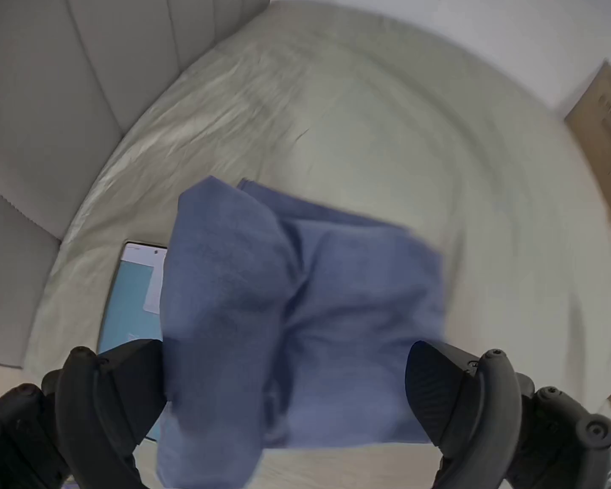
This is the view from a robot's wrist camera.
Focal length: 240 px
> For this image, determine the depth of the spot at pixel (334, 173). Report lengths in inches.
Approximately 9.7 in.
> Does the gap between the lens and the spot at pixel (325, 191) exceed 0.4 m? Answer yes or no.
No.
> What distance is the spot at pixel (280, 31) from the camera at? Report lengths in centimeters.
About 39.8 cm.
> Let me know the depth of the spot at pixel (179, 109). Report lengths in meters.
0.263 m, roughly.
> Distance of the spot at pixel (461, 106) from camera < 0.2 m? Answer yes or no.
No.
